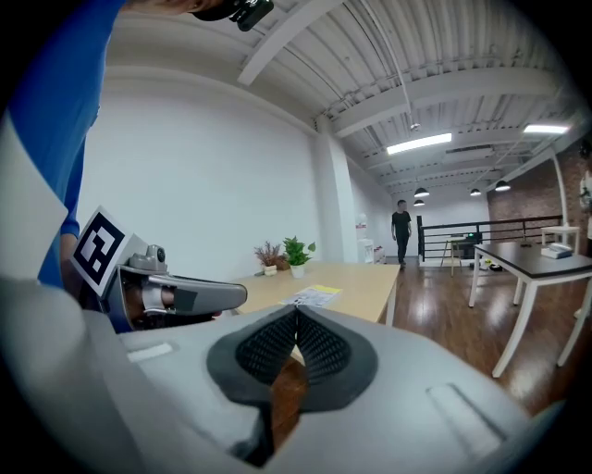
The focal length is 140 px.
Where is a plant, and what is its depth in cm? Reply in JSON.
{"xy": [268, 254], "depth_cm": 105.7}
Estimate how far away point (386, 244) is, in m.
4.532
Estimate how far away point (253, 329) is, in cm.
7.1
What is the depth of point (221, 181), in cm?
99.9
